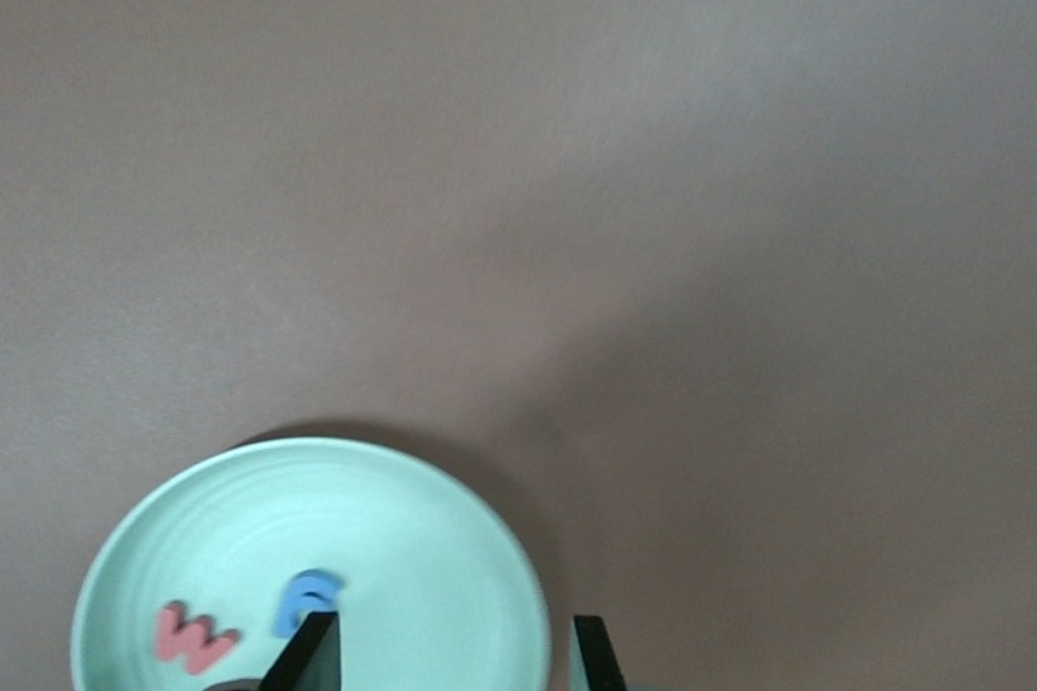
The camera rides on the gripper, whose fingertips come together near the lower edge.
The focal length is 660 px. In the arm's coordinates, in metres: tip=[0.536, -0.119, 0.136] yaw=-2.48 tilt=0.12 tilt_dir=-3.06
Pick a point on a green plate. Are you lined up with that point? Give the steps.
Green plate: pixel (406, 546)
Spot straight below the gripper: (443, 513)
Gap right in the picture ≈ -0.018 m
Gap up in the picture ≈ -0.018 m
Picture right, in the arm's axes = (cos(yaw), sin(yaw)) = (cos(-2.48), sin(-2.48)) = (-0.789, -0.614)
Picture up, in the arm's axes = (-sin(yaw), cos(yaw)) = (0.614, -0.789)
Move = gap right * picture right + gap up * picture up = -0.018 * (-0.789, -0.614) + (-0.018) * (0.614, -0.789) = (0.003, 0.025) m
Target = tip + move = (0.536, -0.119) + (0.003, 0.025) = (0.539, -0.094) m
Length of the move = sqrt(0.003^2 + 0.025^2) = 0.025 m
Lined up (within 0.02 m)? 0.025 >= 0.02, so no
